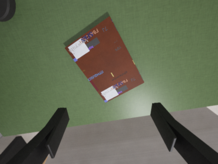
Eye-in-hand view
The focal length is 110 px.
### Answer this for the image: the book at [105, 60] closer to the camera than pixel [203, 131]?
yes

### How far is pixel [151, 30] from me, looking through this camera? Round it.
27 centimeters

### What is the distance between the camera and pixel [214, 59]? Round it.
30 centimeters

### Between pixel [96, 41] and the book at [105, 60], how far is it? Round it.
5 centimeters

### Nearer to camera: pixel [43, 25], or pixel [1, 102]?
pixel [43, 25]

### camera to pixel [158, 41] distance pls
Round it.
28 centimeters

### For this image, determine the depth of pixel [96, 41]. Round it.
27 centimeters

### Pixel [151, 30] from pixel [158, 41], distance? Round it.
3 centimeters

